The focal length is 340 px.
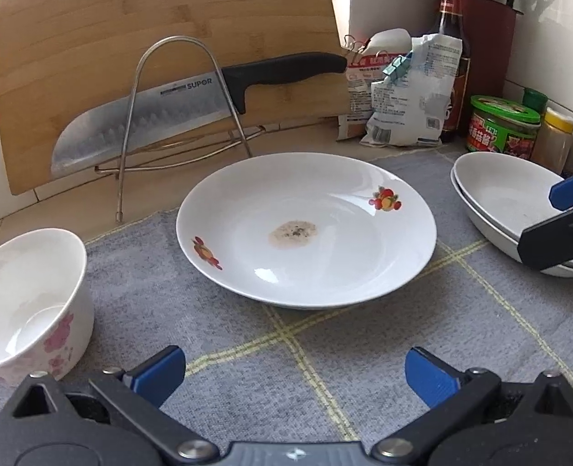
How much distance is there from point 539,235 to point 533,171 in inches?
10.97

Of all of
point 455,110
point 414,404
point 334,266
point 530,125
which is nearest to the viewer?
point 414,404

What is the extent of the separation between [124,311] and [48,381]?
13.0 cm

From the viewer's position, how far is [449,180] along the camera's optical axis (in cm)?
34.0

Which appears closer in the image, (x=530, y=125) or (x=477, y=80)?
(x=530, y=125)

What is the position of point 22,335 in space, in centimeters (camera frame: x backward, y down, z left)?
(-17.3, 6.4, 18.4)

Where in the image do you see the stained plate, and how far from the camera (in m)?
(306,229), 0.259 m

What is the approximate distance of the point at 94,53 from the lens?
0.777 ft

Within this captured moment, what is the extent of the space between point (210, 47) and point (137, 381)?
0.952 ft

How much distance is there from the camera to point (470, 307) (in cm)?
20.2

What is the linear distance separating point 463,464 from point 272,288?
0.556 ft

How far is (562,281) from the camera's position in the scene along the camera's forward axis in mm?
217

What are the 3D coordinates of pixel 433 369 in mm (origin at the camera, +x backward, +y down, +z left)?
(-107, 48, -53)

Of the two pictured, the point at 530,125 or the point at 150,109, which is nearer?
the point at 150,109

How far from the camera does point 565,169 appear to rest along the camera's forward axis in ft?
1.206

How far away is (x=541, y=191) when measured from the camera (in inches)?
11.76

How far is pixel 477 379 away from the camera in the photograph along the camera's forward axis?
0.079 metres

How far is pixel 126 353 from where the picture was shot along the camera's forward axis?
0.176 metres
